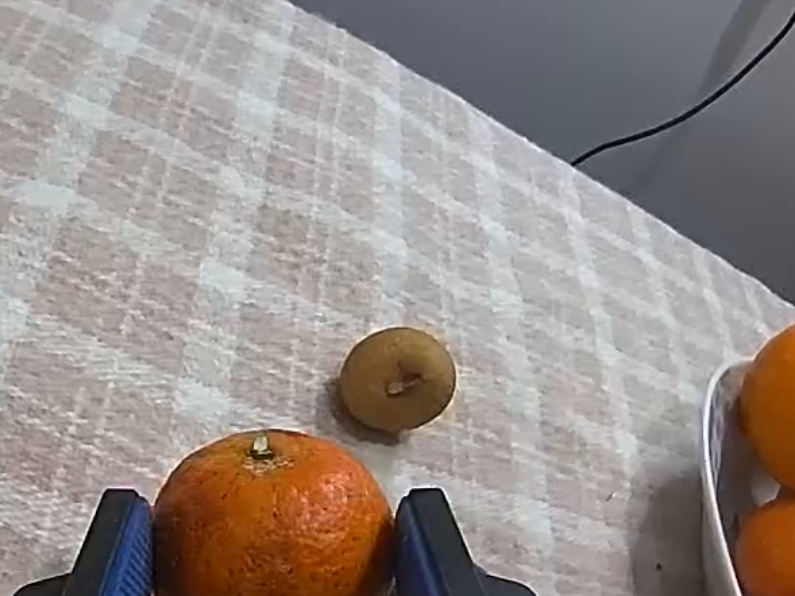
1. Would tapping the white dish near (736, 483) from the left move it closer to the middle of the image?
no
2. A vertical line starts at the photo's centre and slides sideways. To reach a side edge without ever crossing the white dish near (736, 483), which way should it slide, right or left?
left
